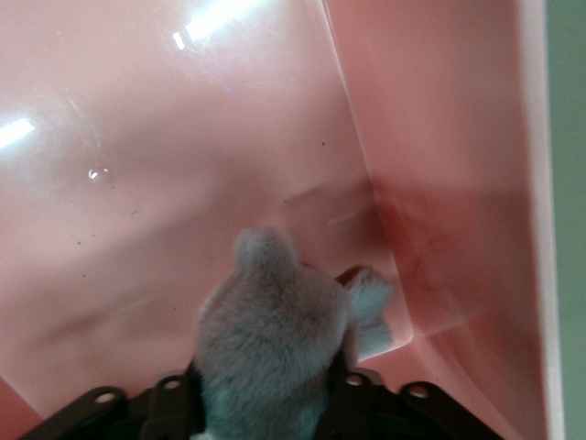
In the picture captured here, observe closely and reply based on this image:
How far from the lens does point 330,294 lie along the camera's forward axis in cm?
14.0

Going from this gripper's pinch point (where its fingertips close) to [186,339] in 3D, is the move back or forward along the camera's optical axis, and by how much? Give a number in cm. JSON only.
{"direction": "forward", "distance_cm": 2.7}

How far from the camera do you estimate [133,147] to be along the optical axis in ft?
0.48

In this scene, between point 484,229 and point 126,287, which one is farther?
point 126,287

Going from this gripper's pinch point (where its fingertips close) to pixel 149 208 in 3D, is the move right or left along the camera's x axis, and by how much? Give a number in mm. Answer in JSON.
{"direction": "left", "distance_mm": 55}

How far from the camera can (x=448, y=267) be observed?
4.71 inches

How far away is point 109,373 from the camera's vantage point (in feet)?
0.64

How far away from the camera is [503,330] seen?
0.10 metres

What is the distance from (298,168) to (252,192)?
0.02m

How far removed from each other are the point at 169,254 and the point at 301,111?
0.09 metres

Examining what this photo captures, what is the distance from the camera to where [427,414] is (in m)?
0.10

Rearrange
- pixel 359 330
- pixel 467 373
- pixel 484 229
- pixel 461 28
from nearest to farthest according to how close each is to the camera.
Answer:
pixel 461 28 → pixel 484 229 → pixel 467 373 → pixel 359 330

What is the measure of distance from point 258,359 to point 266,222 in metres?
0.07

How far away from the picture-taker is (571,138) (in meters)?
0.16

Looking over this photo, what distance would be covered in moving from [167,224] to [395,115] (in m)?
0.11

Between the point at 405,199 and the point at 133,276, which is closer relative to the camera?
the point at 405,199

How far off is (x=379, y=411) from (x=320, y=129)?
4.22 inches

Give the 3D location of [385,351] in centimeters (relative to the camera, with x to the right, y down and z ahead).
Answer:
(5.2, 7.6, 20.6)

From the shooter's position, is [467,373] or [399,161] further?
[467,373]

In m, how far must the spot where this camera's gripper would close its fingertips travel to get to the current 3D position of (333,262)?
0.05

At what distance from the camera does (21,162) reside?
0.15 metres

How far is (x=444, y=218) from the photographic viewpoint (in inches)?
4.24

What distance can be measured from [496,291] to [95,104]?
6.13 inches

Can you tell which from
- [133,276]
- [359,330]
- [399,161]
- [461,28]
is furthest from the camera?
[359,330]

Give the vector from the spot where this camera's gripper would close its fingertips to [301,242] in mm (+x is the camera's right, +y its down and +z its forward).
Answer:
(14, -50, 9)

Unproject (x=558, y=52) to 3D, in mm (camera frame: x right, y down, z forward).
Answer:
(108, -69, 144)

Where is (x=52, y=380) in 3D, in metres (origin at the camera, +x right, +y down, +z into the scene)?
(-0.134, 0.088, 0.194)
